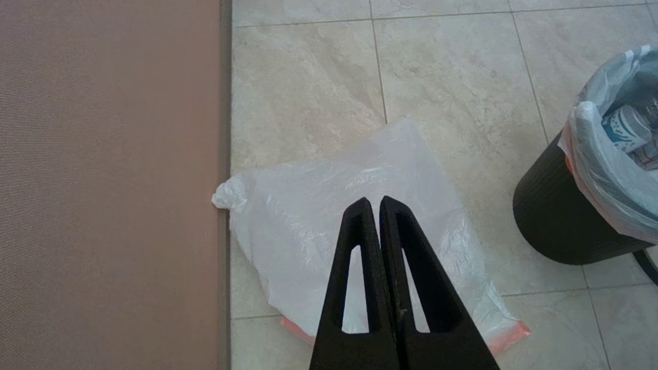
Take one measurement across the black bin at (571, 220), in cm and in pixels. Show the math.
Physical size ≈ 17.6 cm
Edges: (529, 169), (603, 259)
Apparent size = √((603 - 529)² + (259 - 169)²) = 117 px
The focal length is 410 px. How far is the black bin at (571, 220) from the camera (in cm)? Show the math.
Distance from the camera = focal length · physical size / apparent size = 410 · 17.6 / 117 = 61.7 cm
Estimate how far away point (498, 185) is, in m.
0.759
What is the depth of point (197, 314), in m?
0.531
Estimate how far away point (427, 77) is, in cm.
84.2
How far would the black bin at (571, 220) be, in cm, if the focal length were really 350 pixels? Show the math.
Distance from the camera = focal length · physical size / apparent size = 350 · 17.6 / 117 = 52.6 cm
